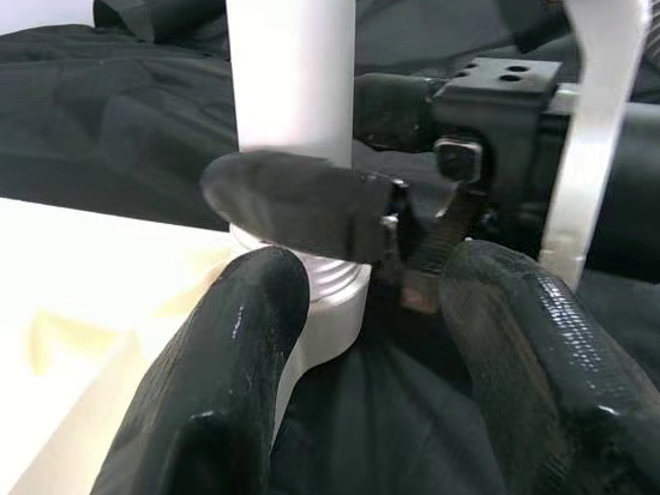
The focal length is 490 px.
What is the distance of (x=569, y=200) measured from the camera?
112 millimetres

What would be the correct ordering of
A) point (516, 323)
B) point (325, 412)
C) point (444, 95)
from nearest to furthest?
point (516, 323) → point (444, 95) → point (325, 412)

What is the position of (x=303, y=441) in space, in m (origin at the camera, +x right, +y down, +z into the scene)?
(-0.010, 0.069, 0.174)

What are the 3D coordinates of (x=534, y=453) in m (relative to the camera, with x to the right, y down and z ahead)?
(0.026, 0.026, 0.062)

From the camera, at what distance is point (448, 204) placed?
0.438 feet

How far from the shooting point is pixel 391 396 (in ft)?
0.62

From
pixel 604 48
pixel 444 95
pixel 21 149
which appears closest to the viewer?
pixel 604 48

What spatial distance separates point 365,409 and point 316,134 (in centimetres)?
10.5

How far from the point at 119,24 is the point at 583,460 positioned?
21.97 inches

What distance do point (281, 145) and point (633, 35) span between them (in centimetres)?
8.9

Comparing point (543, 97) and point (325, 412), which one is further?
point (325, 412)

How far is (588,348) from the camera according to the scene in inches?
2.40

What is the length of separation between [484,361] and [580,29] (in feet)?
0.24

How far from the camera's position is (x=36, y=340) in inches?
6.95

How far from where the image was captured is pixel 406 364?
200 mm

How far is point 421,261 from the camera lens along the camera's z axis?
123 mm

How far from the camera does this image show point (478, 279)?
7.9cm

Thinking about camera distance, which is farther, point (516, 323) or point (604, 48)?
point (604, 48)

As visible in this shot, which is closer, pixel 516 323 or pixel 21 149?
pixel 516 323

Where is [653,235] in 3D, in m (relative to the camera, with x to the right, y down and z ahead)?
(0.075, -0.003, 0.113)

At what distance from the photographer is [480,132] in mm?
125

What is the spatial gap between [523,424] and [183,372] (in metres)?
0.04
